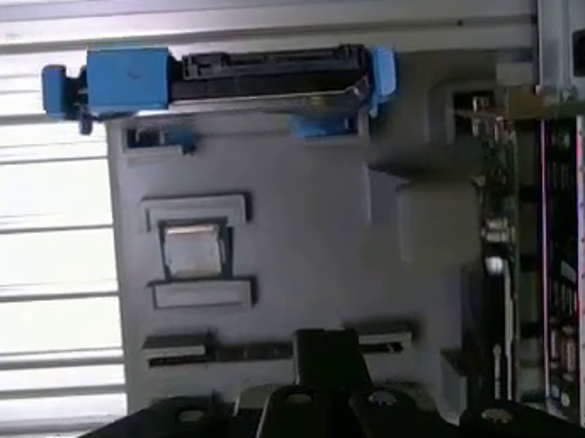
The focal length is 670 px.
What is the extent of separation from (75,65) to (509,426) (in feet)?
1.059

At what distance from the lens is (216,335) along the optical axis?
0.378m

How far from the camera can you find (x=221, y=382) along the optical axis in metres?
0.378

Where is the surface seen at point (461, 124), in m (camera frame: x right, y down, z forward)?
(0.083, -0.046, 0.327)

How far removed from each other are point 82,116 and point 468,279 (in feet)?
0.666

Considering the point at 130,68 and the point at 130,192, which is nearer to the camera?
the point at 130,68

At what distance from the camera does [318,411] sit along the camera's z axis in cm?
11.1

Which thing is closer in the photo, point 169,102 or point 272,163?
point 169,102

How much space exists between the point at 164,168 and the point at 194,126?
30mm

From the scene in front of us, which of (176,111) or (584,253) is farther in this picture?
(584,253)

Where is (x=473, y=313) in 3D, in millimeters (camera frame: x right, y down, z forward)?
(87, 45, 328)

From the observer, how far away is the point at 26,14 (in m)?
0.362

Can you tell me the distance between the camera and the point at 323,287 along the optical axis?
0.377 metres

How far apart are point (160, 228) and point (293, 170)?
0.078 meters

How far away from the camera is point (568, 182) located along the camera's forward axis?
13.26 inches

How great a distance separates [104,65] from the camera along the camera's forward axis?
0.697 ft

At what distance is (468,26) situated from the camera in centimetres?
36.9
